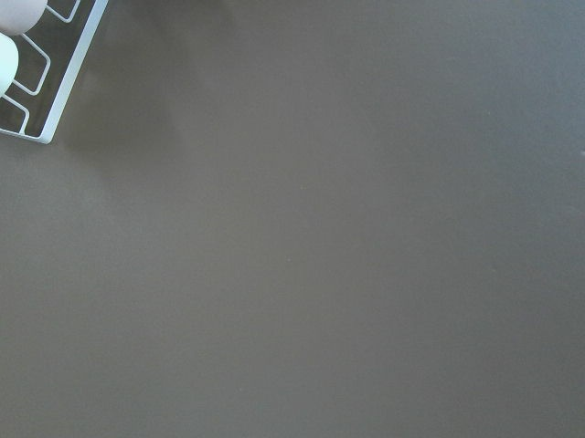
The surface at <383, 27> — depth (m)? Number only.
0.403
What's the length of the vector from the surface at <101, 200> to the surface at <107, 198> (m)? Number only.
0.006
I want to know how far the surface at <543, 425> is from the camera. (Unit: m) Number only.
0.312
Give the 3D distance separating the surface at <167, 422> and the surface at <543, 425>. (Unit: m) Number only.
0.295
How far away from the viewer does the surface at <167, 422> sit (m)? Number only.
0.360
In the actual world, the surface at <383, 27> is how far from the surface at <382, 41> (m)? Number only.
0.015
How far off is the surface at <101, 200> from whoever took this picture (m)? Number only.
0.409
